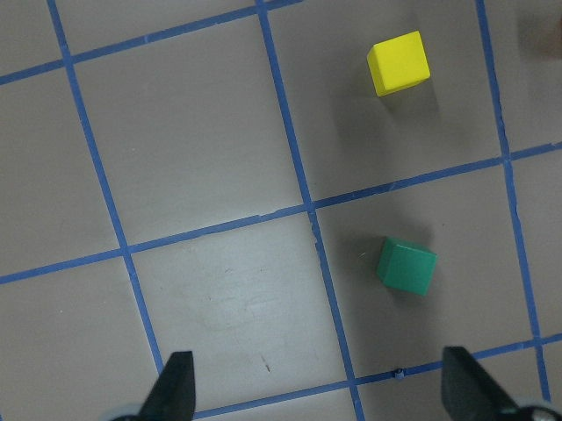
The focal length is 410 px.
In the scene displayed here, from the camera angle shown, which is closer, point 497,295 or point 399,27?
point 399,27

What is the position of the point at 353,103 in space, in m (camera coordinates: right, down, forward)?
(0.081, -0.127, 0.482)

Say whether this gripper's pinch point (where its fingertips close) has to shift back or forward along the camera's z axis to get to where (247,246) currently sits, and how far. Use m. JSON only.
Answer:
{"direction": "forward", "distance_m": 0.348}

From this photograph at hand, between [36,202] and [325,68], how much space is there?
0.393m

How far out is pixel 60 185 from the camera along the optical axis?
505 millimetres

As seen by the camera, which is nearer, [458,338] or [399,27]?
[399,27]

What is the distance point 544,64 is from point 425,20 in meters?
0.149

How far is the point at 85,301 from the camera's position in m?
0.524

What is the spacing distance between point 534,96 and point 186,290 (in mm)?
483

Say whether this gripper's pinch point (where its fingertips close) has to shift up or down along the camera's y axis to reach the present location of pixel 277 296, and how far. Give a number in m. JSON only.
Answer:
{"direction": "down", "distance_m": 0.052}

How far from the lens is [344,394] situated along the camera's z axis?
1.747ft

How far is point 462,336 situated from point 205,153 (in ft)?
1.306

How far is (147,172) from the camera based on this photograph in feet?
1.640

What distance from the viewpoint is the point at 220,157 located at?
0.495 metres

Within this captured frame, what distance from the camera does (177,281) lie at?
1.698 ft

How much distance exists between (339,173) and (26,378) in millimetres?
496

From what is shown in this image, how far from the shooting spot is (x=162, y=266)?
1.691ft

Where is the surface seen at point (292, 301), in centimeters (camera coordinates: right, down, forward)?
(1.0, 11.7, 51.7)

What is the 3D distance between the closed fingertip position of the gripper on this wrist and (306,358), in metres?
0.391

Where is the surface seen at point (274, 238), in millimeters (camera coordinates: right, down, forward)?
(-13, 35, 507)

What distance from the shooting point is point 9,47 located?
0.483 meters

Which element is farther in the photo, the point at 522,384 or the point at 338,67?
the point at 522,384

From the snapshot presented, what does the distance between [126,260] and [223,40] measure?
29.6 centimetres

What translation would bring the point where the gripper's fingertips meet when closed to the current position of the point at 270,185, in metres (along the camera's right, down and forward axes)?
(-0.029, -0.088, 0.338)

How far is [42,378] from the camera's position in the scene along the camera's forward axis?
54.1 cm
